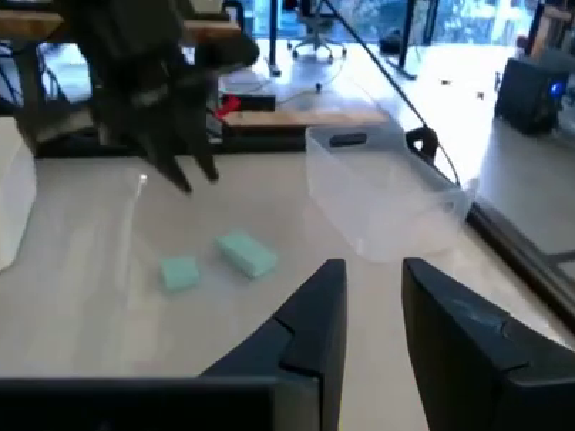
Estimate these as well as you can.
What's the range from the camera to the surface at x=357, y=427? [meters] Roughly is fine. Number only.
0.31
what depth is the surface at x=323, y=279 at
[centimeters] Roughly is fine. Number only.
9
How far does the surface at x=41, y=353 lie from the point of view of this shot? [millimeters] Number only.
363
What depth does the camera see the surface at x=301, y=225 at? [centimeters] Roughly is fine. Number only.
53
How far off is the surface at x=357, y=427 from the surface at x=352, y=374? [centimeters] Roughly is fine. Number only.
4
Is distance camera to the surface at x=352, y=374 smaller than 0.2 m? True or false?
False
